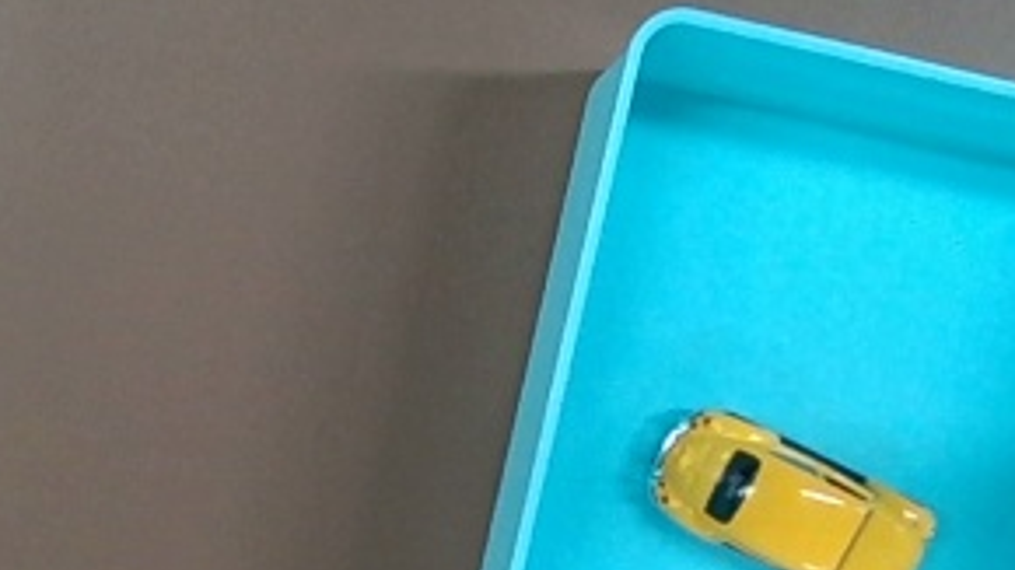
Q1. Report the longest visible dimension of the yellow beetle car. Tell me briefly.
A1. About 10.4 cm, I think.

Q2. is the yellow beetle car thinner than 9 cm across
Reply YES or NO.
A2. YES

